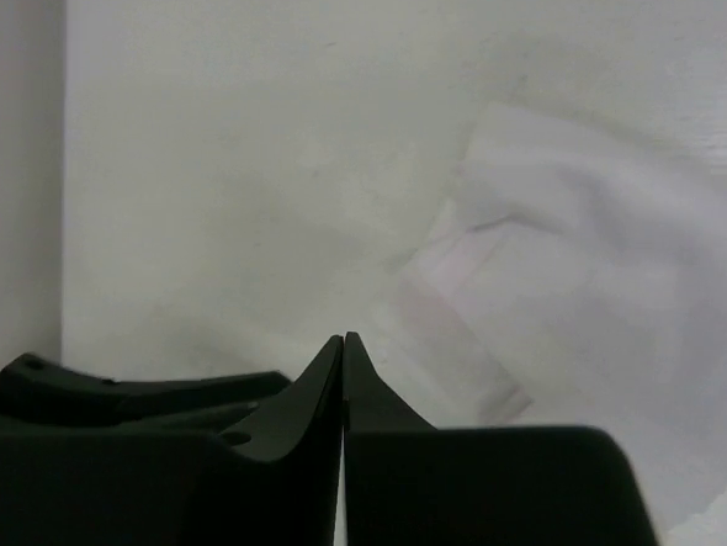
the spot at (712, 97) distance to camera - 0.21 m
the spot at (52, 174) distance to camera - 0.57 m
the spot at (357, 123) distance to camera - 0.31 m
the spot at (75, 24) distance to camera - 0.52 m
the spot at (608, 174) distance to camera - 0.23 m
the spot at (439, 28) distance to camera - 0.28 m
